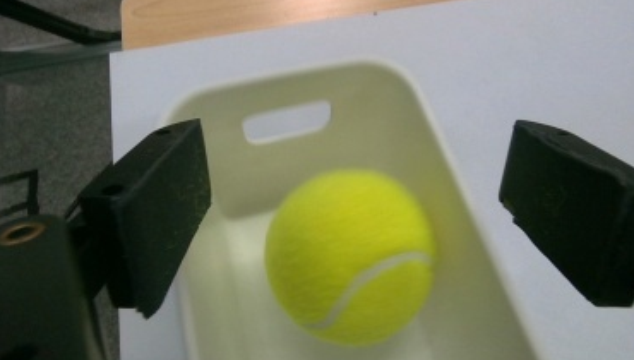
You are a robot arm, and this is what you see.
> Check the photo: how much farther is the point at [319, 174] than the point at [283, 215]?
42mm
> Is the point at [108, 110] at less than 2000mm from the camera? Write 1 for yes and 0 for no.
1
> Looking at this photo, what's the depth of the point at [182, 91]?
260mm
> Relative to the camera, is the point at [137, 213] nearer than the point at [564, 23]? Write 1 for yes and 0 for no.
1
> Next, the distance between the point at [283, 215] and the point at [319, 174].
49mm
